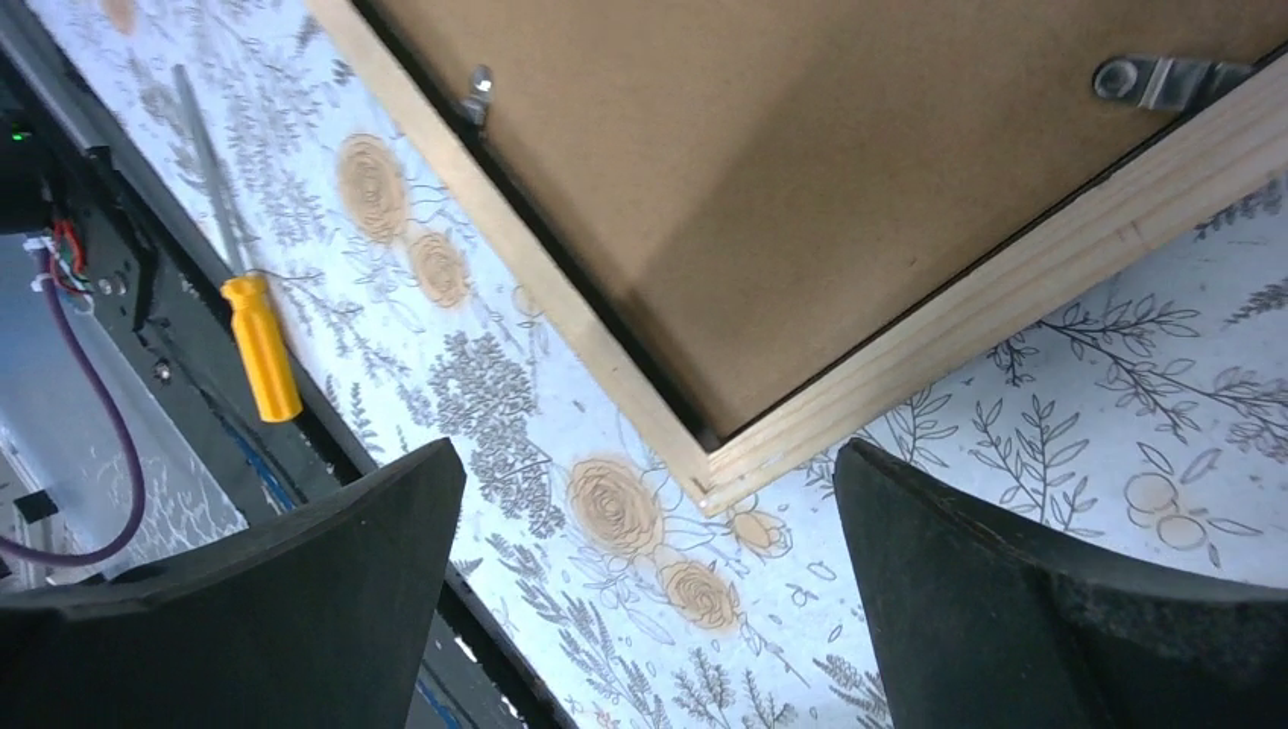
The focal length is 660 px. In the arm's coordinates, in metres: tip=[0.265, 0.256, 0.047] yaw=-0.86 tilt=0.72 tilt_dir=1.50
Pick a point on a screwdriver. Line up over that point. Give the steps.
Screwdriver: at (257, 333)
Going straight down, the gripper lands at: (721, 394)
Error right in the picture ~ -0.234 m
Error up in the picture ~ -0.022 m (as if seen from straight overhead; perspective puts the point's pixel above the landing spot)
Picture right, in the arm's axes = (cos(yaw), sin(yaw)) = (cos(-0.86), sin(-0.86)) = (0.652, -0.758)
Picture up, in the arm's axes = (-sin(yaw), cos(yaw)) = (0.758, 0.652)
Move = error right * picture right + error up * picture up = -0.234 * (0.652, -0.758) + (-0.022) * (0.758, 0.652) = (-0.169, 0.163) m
New position = tip + move = (0.265, 0.256) + (-0.169, 0.163) = (0.096, 0.419) m
Distance to move = sqrt((-0.169)**2 + 0.163**2) = 0.235 m
Lined up to begin with (within 0.02 m)? 0.235 >= 0.02, so no
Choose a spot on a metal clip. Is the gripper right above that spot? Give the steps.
Metal clip: at (1161, 84)
Going straight down, the gripper lands at: (721, 394)
Error right in the picture ~ 0.079 m
Error up in the picture ~ 0.075 m
Picture right, in the arm's axes = (cos(yaw), sin(yaw)) = (cos(-0.86), sin(-0.86)) = (0.652, -0.758)
Picture up, in the arm's axes = (-sin(yaw), cos(yaw)) = (0.758, 0.652)
Move = error right * picture right + error up * picture up = 0.079 * (0.652, -0.758) + 0.075 * (0.758, 0.652) = (0.108, -0.011) m
New position = tip + move = (0.265, 0.256) + (0.108, -0.011) = (0.373, 0.245) m
Distance to move = sqrt(0.108**2 + (-0.011)**2) = 0.109 m
Lined up (within 0.02 m)? 0.109 >= 0.02, so no
